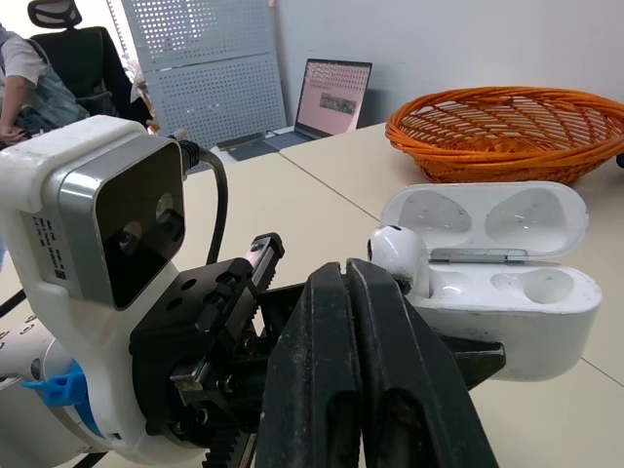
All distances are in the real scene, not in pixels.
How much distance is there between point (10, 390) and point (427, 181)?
49.8 cm

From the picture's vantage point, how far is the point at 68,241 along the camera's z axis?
0.317ft

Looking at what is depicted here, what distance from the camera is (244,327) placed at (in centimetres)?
13.7

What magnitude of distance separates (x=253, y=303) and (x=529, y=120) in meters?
0.604

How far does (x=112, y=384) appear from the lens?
0.388ft

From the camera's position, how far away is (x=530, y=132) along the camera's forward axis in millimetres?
580

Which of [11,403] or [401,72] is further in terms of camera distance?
[401,72]

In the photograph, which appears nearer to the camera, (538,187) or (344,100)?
(538,187)

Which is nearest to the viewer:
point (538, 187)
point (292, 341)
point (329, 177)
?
point (292, 341)

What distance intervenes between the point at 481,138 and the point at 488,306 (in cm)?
57.3

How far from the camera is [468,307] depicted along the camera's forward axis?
103 millimetres

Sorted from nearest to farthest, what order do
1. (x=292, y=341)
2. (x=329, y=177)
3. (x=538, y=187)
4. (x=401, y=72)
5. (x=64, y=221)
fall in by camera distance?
(x=292, y=341) → (x=64, y=221) → (x=538, y=187) → (x=329, y=177) → (x=401, y=72)

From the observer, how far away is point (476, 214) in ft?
0.411

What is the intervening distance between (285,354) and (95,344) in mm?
81

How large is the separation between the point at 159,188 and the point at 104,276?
32 millimetres

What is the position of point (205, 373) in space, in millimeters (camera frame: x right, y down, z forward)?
(-32, 42, 112)

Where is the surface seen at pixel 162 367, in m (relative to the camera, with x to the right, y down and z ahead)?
(-0.048, 0.042, 0.119)

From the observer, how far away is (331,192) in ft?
1.749

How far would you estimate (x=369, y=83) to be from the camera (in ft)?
3.384

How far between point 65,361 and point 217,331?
0.217 ft

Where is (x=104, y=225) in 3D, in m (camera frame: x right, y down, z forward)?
(-0.054, -0.002, 0.097)

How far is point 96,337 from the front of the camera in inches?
4.52

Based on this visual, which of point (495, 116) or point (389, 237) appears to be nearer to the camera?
point (389, 237)
